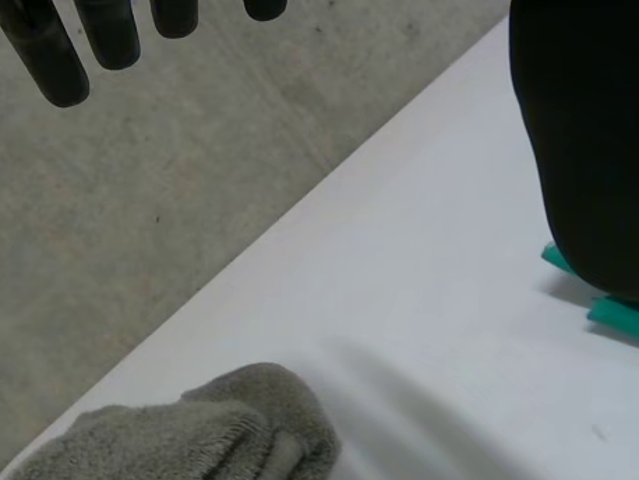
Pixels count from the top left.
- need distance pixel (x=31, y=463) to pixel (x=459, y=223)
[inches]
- I'd say 12.1 in.
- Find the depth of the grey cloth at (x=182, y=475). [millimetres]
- It's about 240 mm away.
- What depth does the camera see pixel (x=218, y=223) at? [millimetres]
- Close to 676 mm.
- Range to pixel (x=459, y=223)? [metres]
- The depth is 0.403 m.
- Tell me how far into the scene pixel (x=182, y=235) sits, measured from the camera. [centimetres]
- About 66.0 cm from the camera.
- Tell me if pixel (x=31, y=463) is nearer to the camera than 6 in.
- No.
